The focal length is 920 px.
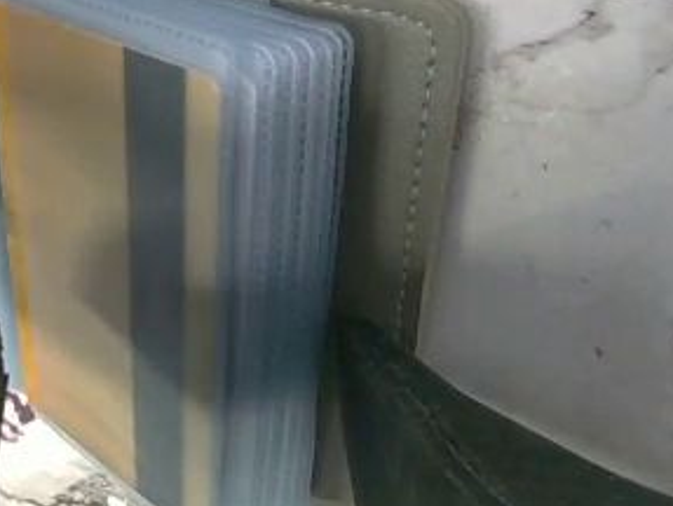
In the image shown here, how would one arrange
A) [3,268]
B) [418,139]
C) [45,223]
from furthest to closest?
[3,268] > [45,223] > [418,139]

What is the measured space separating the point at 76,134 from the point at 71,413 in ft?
0.201

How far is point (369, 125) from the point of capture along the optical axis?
0.134 metres

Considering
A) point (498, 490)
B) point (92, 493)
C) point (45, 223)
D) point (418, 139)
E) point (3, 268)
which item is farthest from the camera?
point (92, 493)

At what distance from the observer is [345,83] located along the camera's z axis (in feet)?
0.407

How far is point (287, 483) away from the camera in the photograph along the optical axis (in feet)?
0.521

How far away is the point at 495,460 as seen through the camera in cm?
9.1

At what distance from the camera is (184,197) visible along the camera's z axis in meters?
0.129

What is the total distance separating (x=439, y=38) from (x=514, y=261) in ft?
0.115

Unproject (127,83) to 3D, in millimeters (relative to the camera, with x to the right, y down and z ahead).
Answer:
(-29, -24, 127)

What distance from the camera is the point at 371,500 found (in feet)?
0.396

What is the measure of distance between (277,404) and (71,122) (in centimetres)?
5.5

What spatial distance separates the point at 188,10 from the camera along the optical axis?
0.128m

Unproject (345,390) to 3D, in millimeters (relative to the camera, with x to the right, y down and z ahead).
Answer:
(1, 20, 140)

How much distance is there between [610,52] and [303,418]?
0.239 feet

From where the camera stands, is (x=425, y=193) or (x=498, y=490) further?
(x=425, y=193)

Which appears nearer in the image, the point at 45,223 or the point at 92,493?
the point at 45,223

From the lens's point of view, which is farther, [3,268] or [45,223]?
[3,268]

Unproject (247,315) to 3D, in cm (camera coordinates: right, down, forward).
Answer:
(-1.3, 0.9, 13.5)

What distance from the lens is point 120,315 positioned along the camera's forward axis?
5.89 inches

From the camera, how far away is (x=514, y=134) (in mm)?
131

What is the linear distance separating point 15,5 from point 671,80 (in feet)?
0.309

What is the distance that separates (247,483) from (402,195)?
5.5cm
